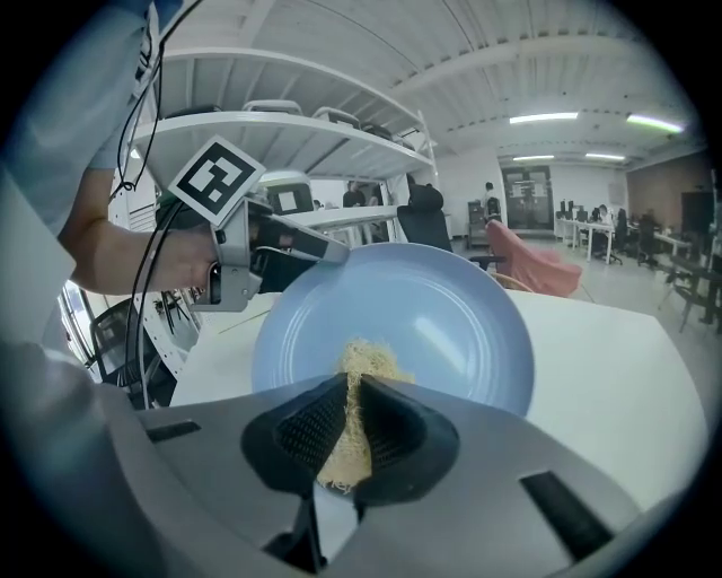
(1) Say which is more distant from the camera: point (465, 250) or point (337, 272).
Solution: point (465, 250)
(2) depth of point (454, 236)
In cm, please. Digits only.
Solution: 438.1
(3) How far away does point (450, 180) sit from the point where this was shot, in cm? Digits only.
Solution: 374.5
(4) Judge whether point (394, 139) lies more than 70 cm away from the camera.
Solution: yes
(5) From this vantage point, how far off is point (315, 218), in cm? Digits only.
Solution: 60.6
